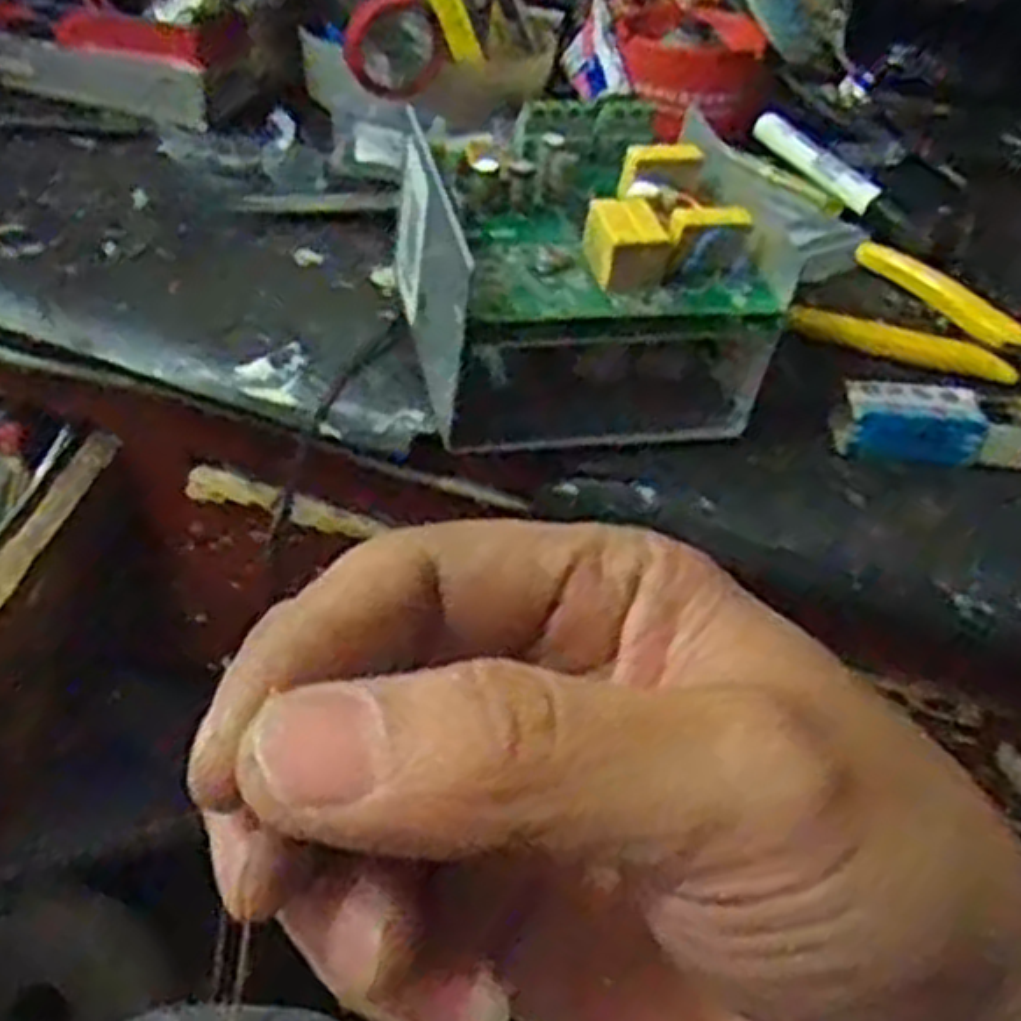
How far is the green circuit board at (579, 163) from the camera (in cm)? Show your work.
Endpoints: (470, 289), (796, 278)
Actual span ≈ 11.1 cm
Span in the image = √((796 - 470)² + (289 - 278)²) = 326 px
Focal length ≈ 1260 px
Depth = focal length × actual span / span in the image = 1260 × 11.1 / 326 = 42.9 cm
